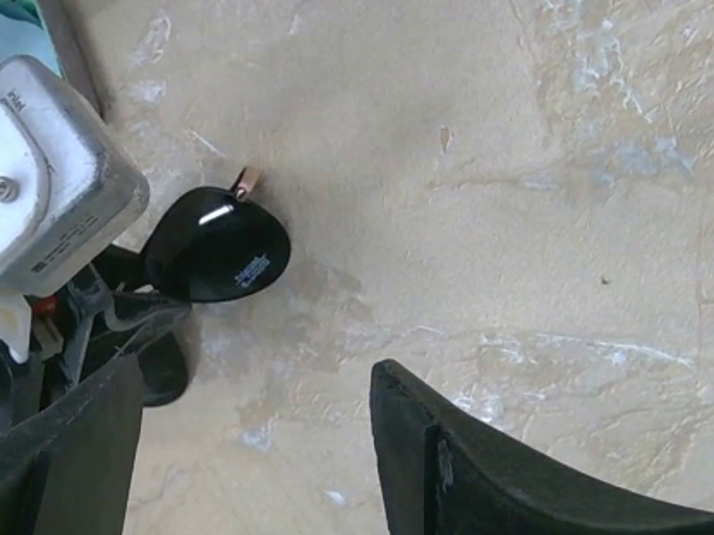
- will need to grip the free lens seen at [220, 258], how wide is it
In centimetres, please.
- 5.5 cm
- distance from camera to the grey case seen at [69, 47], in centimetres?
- 30.5 cm
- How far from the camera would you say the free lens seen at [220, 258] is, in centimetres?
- 28.5 cm
